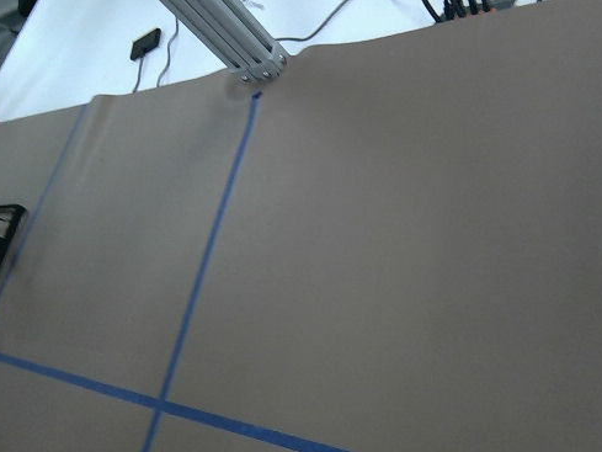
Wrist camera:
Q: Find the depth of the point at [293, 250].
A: 53.1 centimetres
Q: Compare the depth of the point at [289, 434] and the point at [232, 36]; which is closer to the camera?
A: the point at [289, 434]
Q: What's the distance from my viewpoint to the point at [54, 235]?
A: 80.3 centimetres
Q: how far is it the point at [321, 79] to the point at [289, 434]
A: 36.4 centimetres
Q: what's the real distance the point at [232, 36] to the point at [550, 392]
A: 46.7 centimetres
